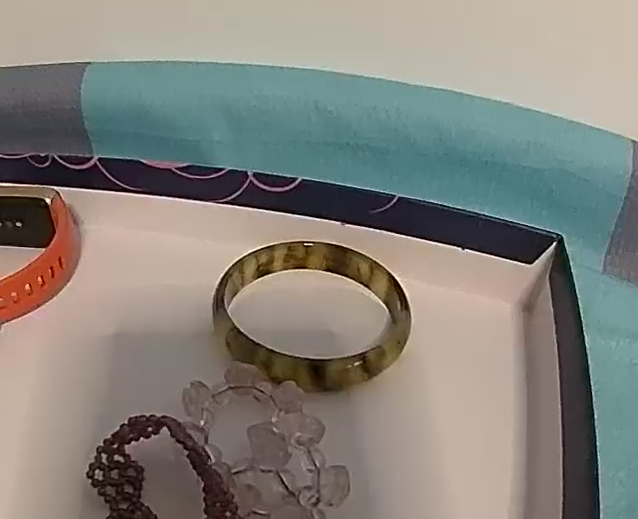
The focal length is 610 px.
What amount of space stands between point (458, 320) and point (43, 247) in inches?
6.03

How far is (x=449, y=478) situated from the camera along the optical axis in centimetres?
15.2

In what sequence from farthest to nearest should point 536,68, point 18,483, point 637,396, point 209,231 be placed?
point 536,68 > point 209,231 > point 637,396 > point 18,483

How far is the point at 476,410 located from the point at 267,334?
0.222 ft

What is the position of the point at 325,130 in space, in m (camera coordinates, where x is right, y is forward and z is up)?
(0.005, 0.268, 0.057)

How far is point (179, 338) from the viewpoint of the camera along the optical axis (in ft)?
0.600

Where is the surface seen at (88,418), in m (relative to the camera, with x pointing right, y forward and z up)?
(-0.063, 0.155, -0.043)

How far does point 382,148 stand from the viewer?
0.267 metres

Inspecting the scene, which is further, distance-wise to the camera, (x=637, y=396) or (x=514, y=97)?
(x=514, y=97)

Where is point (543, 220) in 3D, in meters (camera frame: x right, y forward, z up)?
(0.103, 0.267, 0.022)

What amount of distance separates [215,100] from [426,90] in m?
0.094

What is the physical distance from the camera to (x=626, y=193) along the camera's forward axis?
0.829 feet

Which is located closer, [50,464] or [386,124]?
[50,464]

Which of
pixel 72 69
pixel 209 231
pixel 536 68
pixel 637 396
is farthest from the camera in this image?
pixel 72 69

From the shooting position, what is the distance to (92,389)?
0.538 feet

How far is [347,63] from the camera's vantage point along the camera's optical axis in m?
0.270

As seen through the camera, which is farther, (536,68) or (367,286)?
(536,68)

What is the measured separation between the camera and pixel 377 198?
0.675 ft

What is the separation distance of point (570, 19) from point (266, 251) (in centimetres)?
17.2

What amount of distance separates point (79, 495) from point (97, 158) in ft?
0.433

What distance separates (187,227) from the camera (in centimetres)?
22.1

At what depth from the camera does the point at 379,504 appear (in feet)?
0.469

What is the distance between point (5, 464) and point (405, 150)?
0.202 meters
